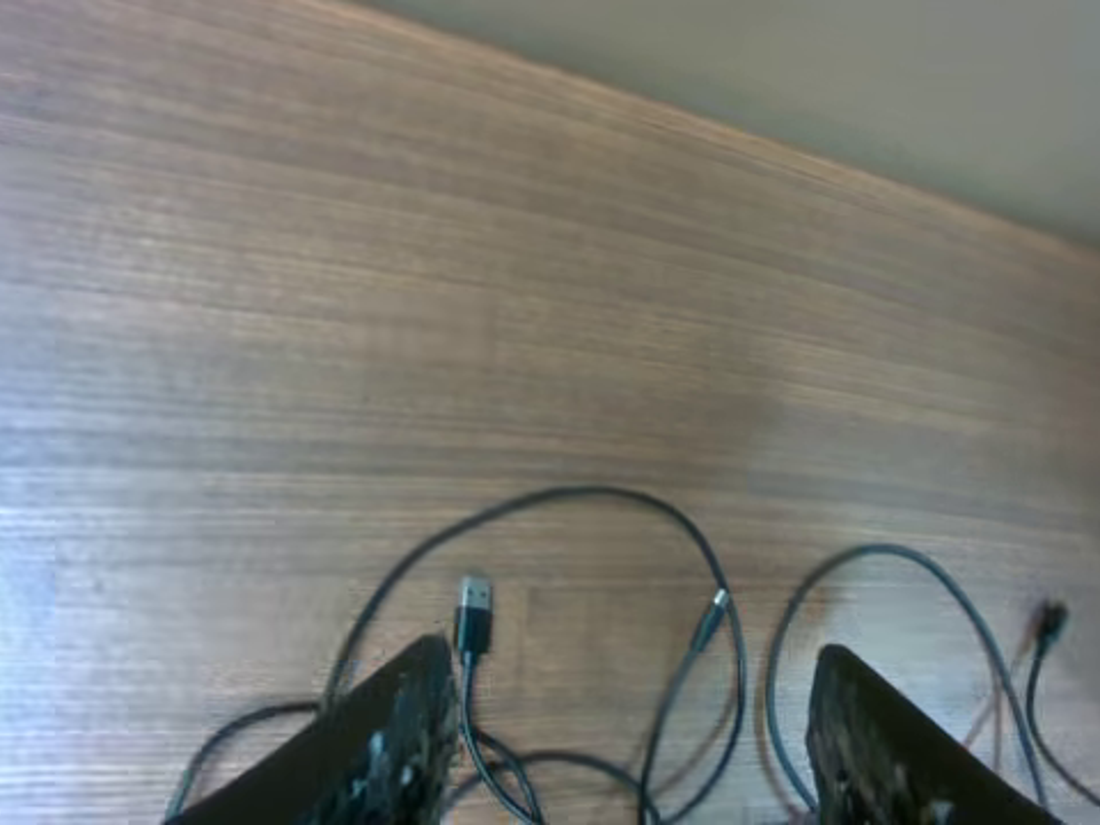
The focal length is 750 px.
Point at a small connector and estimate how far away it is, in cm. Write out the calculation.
Location: (475, 594)
Edge pixels: (473, 576), (473, 658)
Span in the image = 658 - 576 = 82 px
True span: about 3.2 cm
Depth = focal length * true span / span in the image = 750 * 3.2 / 82 = 29.3 cm
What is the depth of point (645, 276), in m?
0.394
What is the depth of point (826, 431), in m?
0.412
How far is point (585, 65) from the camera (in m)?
0.424
